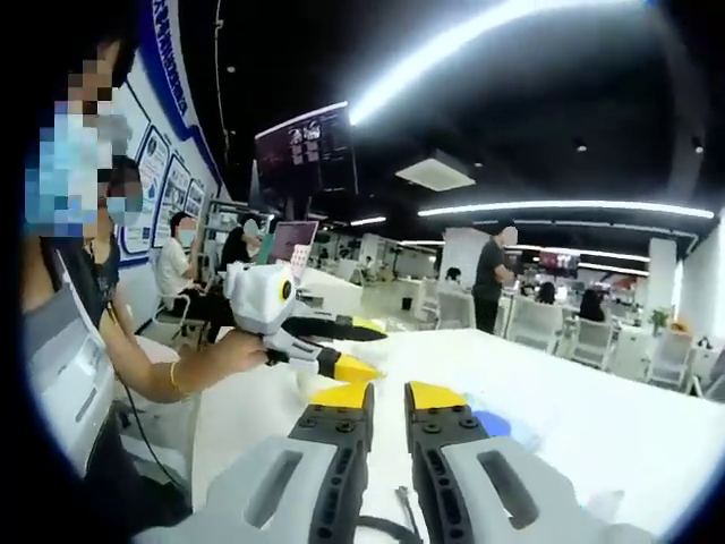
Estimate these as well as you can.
Prompt: Tell me if the surface at (273, 198) is nearer to the camera than 230 centimeters. Answer yes or no.
Response: yes

Prompt: Tell me if the surface at (493, 392) is nearer to the camera than 90 centimeters. Answer yes or no.
Response: yes

Prompt: Tell me if the surface at (543, 132) is nearer to the camera than 100 centimeters. Answer yes or no.
Response: no

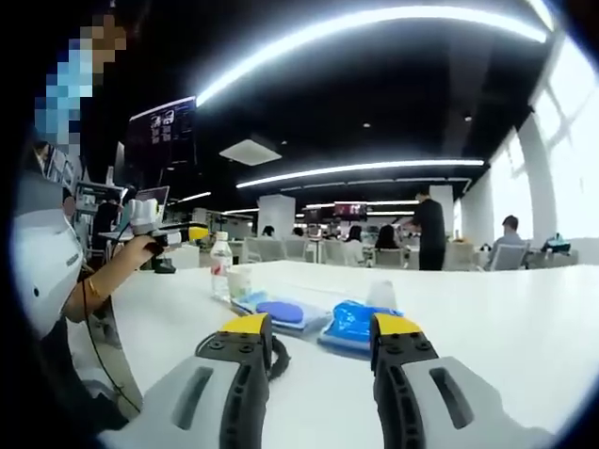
Prompt: Tell me if the surface at (379, 86) is nearer to the camera than 500 centimeters. Answer yes or no.
Response: yes

Prompt: Tell me if the surface at (225, 256) is nearer to the camera than 100 centimeters. Answer yes or no.
Response: yes

Prompt: Tell me if the surface at (301, 134) is nearer to the camera than 800 centimeters. Answer yes or no.
Response: yes

